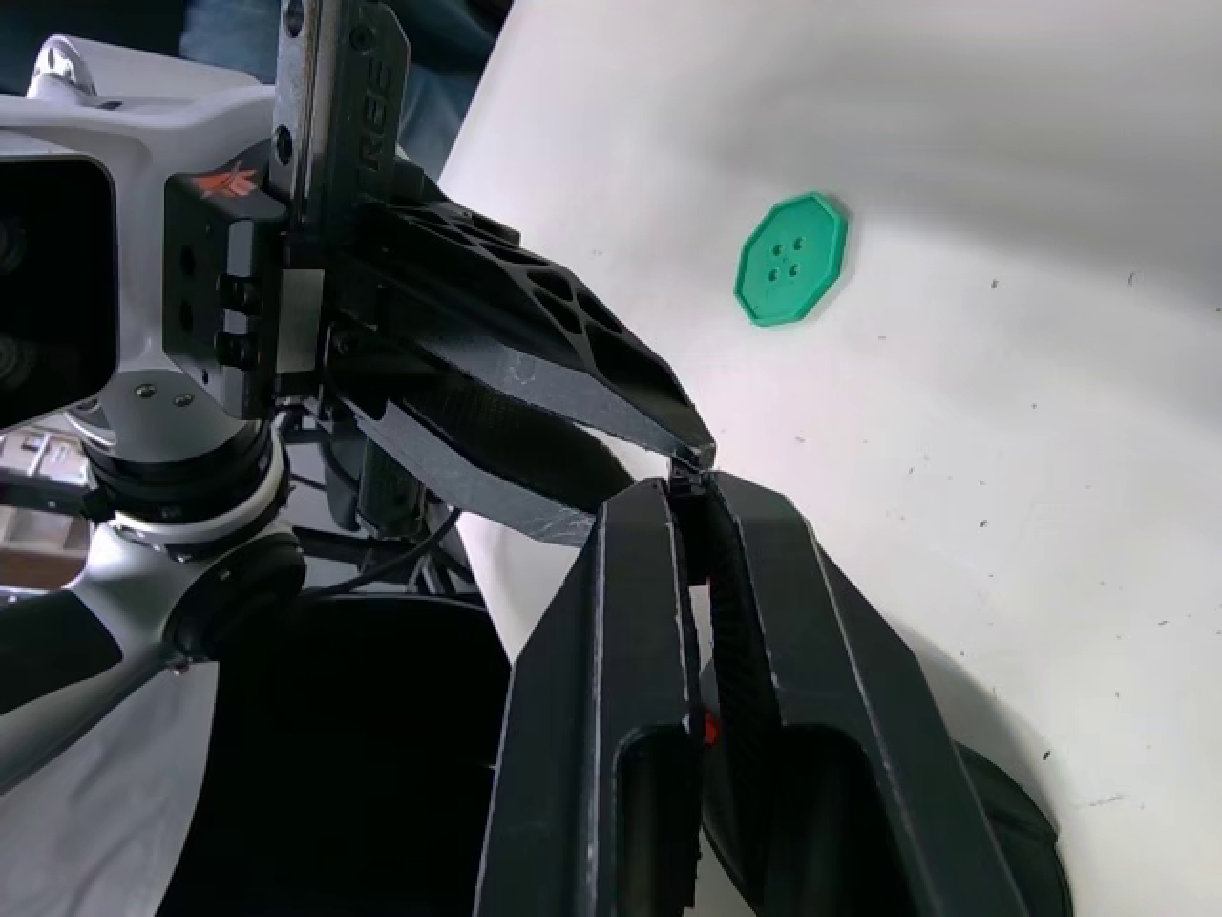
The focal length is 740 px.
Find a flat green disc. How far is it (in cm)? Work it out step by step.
Position in the image: (789, 260)
Edges: (747, 312), (835, 206)
Size in pixels = √((835 - 747)² + (312 - 206)²) = 138 px
Real size ≈ 4.6 cm
Distance = focal length × real size / size in pixels = 740 × 4.6 / 138 = 24.7 cm
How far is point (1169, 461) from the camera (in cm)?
15.4
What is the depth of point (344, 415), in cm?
14.8
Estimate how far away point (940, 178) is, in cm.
21.6
